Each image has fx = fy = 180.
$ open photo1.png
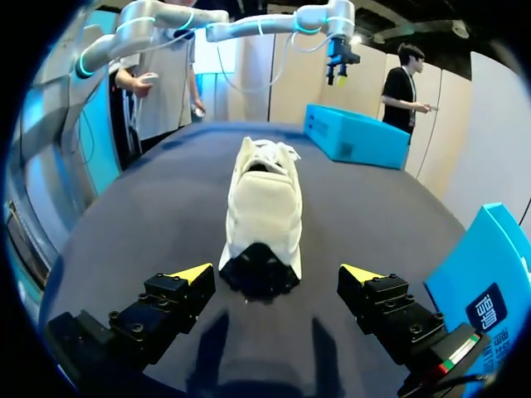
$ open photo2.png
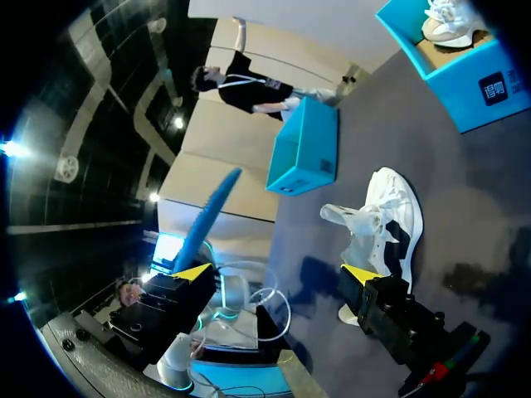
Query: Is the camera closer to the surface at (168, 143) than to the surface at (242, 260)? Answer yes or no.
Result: no
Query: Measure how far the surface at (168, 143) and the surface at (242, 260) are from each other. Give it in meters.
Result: Somewhere around 4.281 meters.
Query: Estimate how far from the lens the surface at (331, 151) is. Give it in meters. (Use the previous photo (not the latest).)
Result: Roughly 0.494 meters.
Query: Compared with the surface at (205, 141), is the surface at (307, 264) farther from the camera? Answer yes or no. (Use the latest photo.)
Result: no
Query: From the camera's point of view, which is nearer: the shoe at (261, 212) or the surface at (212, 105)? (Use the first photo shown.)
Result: I'd say the shoe at (261, 212).
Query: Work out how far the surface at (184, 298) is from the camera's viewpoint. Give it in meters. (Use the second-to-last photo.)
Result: The camera is 0.070 meters from the surface at (184, 298).
